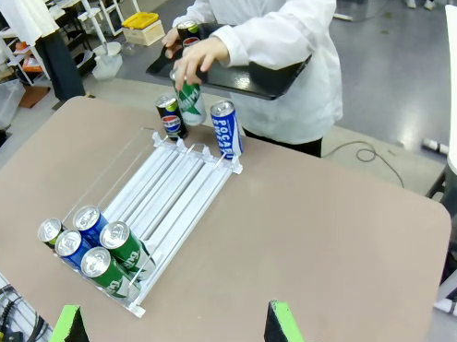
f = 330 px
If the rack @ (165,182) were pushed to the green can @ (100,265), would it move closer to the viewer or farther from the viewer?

closer

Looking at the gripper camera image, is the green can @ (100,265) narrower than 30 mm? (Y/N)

N

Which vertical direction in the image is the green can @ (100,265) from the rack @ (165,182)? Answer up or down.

down

